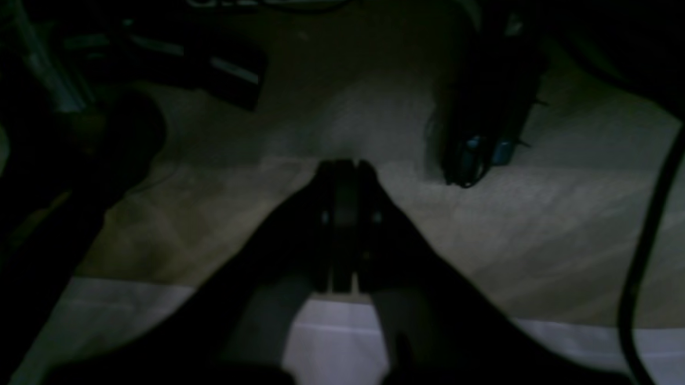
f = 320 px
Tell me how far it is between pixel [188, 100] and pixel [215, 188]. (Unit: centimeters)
~21.1 cm
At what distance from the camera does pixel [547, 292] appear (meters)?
It's about 0.807 m away.
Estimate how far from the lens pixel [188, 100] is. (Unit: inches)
It's 23.6 in away.
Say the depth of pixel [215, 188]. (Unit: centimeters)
That's 73.0 cm.
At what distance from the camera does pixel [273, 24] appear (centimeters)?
That's 50.1 cm.
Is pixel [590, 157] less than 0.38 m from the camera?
No
